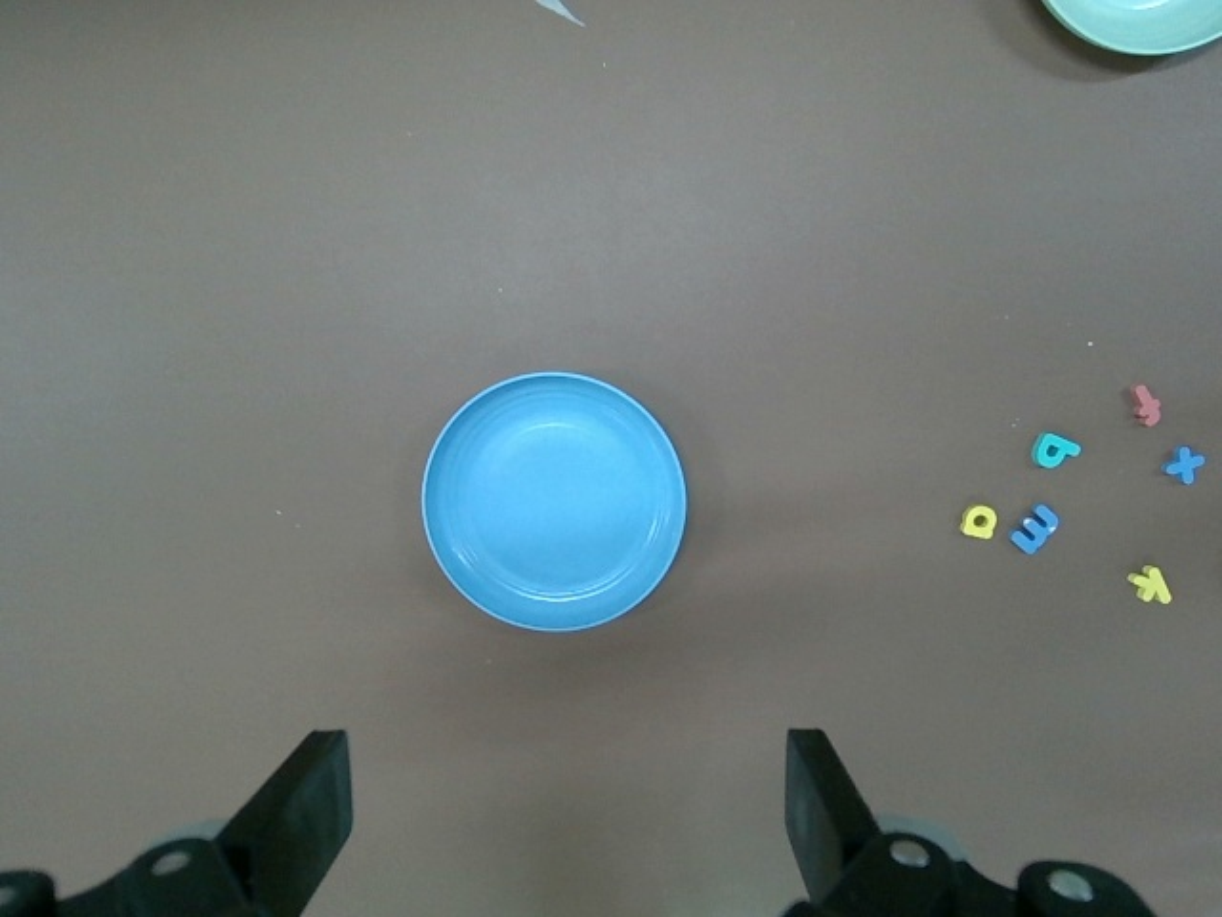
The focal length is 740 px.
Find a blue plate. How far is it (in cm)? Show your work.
Pixel: (554, 503)
Edge pixels: (421, 502), (686, 502)
Span in the image = 686 - 421 = 265 px
Actual span ≈ 19.8 cm
Depth = focal length * actual span / span in the image = 740 * 19.8 / 265 = 55.3 cm
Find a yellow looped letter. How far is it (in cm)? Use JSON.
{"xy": [976, 520], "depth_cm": 58.1}
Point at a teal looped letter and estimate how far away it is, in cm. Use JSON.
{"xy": [1051, 451], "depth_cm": 57.4}
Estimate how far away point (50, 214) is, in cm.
54.2
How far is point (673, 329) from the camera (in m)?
0.560
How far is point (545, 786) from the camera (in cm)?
61.4
